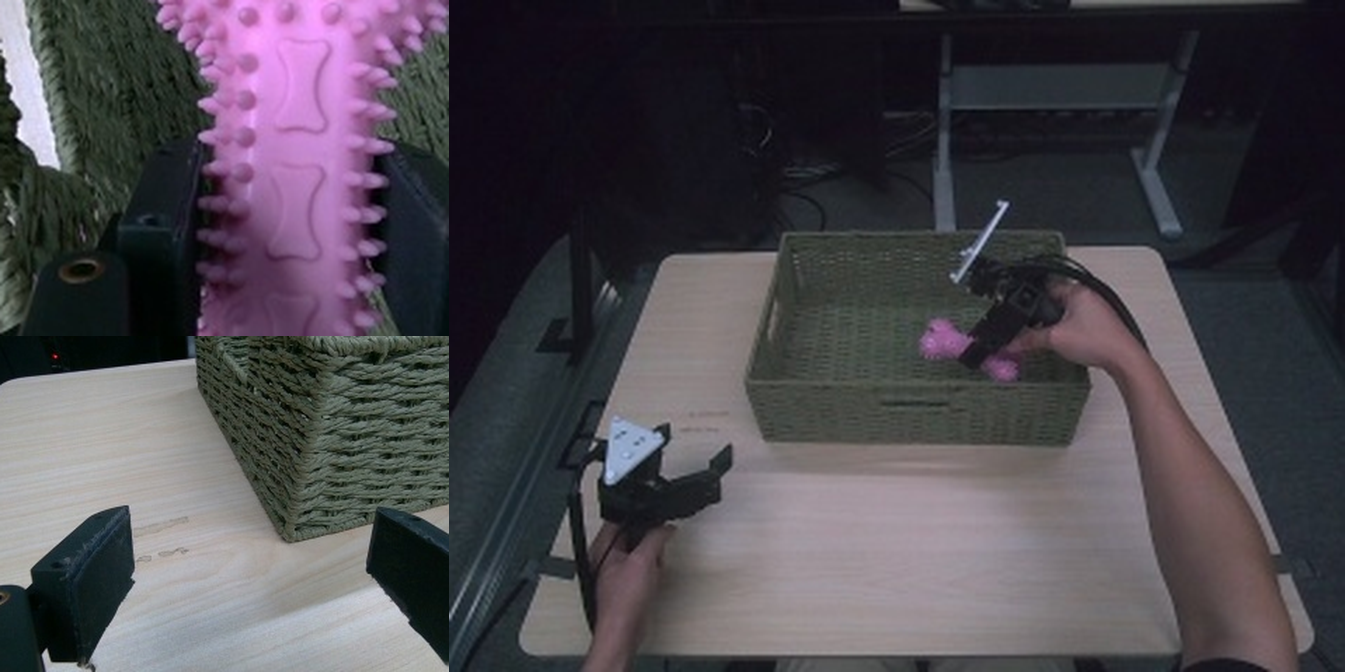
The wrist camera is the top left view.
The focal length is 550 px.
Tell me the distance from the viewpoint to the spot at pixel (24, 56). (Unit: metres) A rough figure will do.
Looks like 0.23 metres.

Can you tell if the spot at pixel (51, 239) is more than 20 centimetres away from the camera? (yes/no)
No.

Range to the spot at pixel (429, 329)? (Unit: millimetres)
73 millimetres, roughly.

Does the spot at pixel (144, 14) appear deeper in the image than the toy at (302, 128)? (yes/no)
Yes.

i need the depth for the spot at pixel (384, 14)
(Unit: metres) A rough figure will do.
Looks like 0.08 metres.

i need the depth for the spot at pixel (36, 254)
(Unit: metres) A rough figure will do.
It's about 0.09 metres away.

